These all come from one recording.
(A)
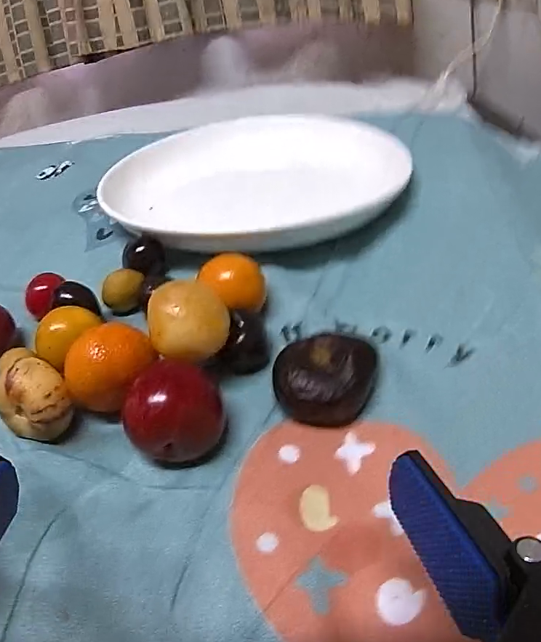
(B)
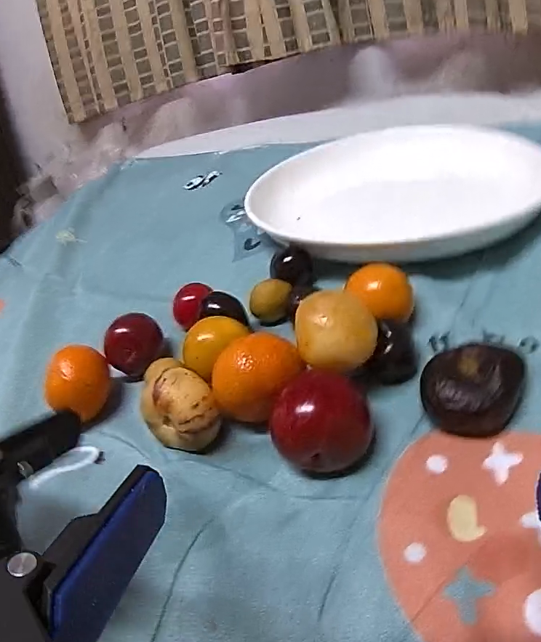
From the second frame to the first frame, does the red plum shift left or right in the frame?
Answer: Left.
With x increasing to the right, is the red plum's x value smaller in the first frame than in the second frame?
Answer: Yes.
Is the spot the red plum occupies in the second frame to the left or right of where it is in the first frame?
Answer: Right.
